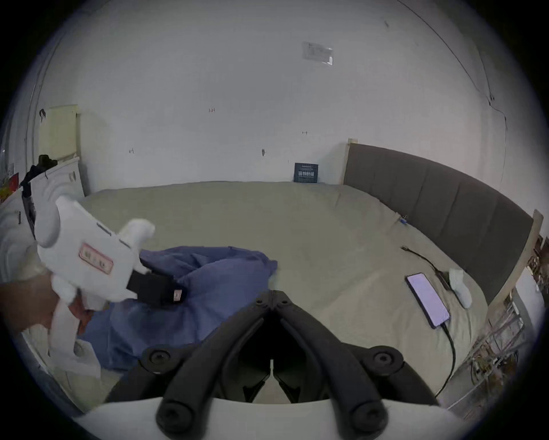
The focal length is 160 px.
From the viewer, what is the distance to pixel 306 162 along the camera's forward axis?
107.1cm

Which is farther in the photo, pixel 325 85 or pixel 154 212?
pixel 325 85

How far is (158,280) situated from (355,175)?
1.072m

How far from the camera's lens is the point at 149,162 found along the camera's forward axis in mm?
877

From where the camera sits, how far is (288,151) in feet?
3.346

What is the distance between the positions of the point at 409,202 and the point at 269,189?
2.210ft

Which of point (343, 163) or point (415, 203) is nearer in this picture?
point (415, 203)

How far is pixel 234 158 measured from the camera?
986 millimetres

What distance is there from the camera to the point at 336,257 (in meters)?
0.384

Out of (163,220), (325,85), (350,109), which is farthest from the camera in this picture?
(350,109)

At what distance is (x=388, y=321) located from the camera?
22.3 centimetres

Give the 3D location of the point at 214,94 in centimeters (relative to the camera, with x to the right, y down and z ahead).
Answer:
(-37.4, -77.8, 76.9)

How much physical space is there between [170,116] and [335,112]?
1108 millimetres

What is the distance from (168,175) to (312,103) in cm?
109.6

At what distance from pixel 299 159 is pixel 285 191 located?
1.213 feet

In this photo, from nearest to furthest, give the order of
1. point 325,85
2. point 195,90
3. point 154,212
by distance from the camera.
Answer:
point 154,212
point 195,90
point 325,85

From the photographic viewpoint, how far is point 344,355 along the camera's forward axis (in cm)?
4.4

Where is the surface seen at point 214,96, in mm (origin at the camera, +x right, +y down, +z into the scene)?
(-374, -770, 773)

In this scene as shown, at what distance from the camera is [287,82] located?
0.795 metres

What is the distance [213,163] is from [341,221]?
85.7 cm

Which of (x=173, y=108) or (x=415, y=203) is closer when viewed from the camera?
(x=415, y=203)

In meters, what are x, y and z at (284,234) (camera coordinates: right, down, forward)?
(0.029, 0.040, 0.464)

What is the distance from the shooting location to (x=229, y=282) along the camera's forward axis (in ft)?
0.838
